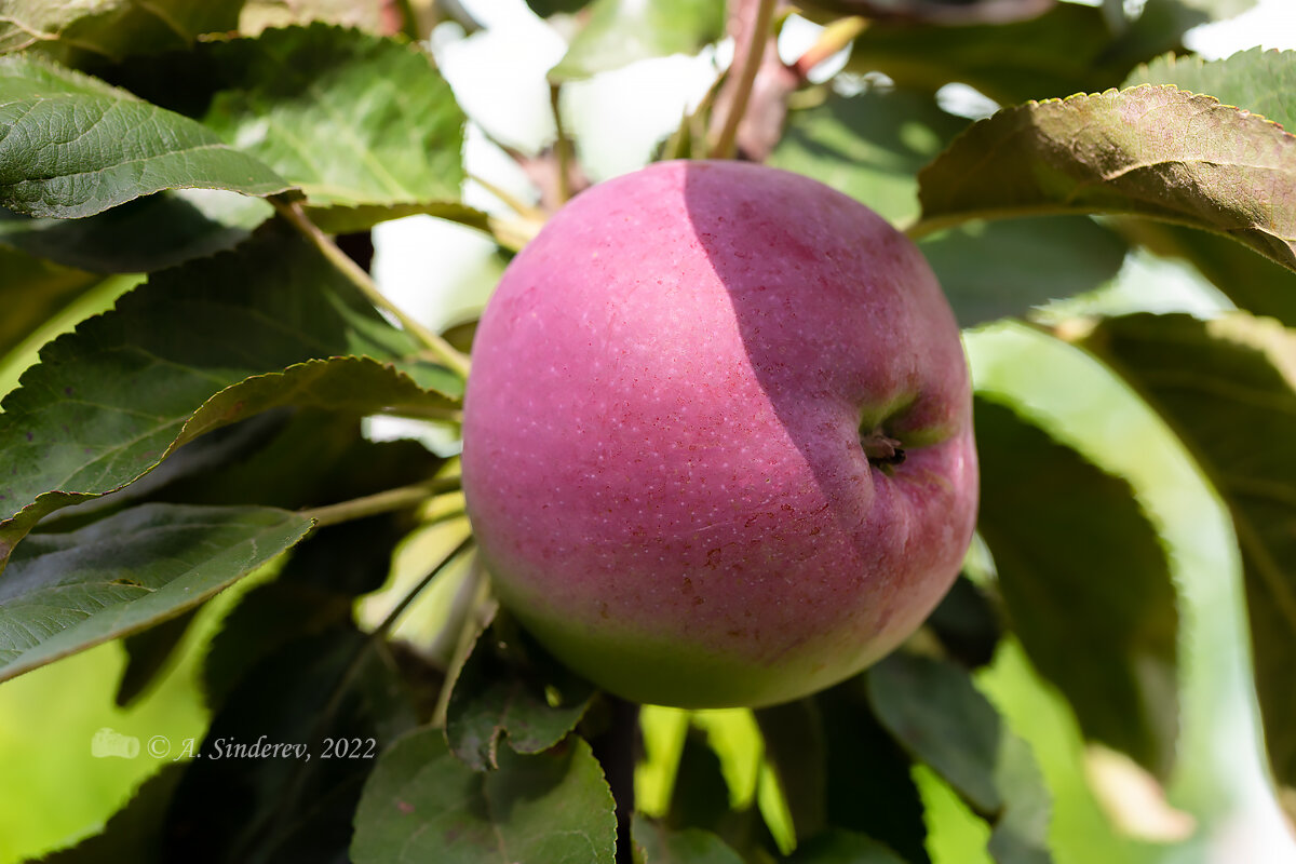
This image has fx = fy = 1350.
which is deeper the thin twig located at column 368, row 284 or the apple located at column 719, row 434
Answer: thin twig
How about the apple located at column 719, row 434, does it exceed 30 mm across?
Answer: Yes
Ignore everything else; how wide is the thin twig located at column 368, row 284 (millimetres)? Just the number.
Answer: 2
